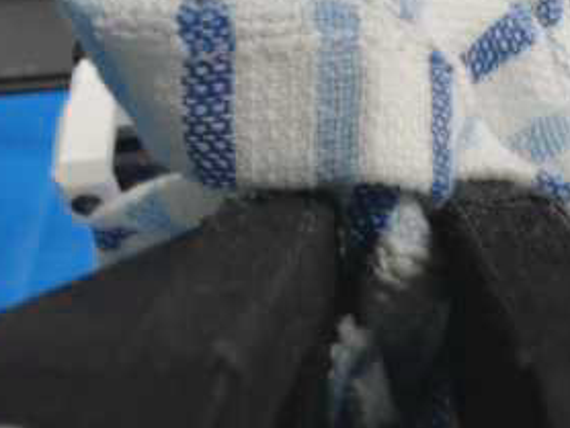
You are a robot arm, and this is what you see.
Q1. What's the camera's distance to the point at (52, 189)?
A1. 652 mm

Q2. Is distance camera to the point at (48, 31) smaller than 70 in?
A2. Yes

